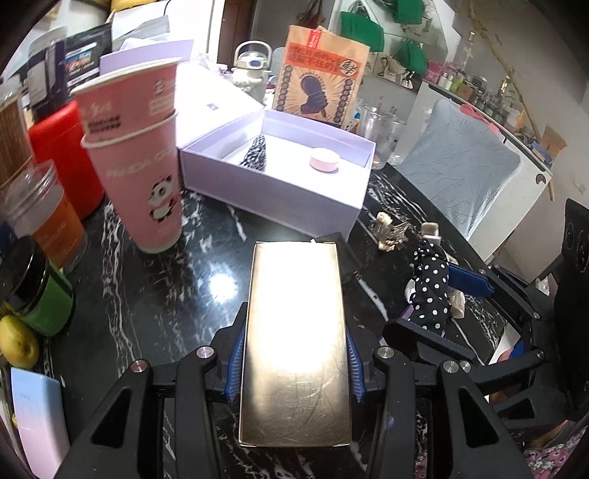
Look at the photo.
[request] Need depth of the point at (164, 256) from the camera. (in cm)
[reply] ~20 centimeters.
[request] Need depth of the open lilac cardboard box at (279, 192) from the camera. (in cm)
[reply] ~23 centimeters.
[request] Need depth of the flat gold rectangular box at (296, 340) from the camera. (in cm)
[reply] ~9 centimeters.
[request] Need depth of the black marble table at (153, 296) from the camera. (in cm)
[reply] ~17 centimeters.
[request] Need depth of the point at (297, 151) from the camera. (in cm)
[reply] ~39 centimeters.
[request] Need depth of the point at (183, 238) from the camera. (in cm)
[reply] ~22 centimeters.
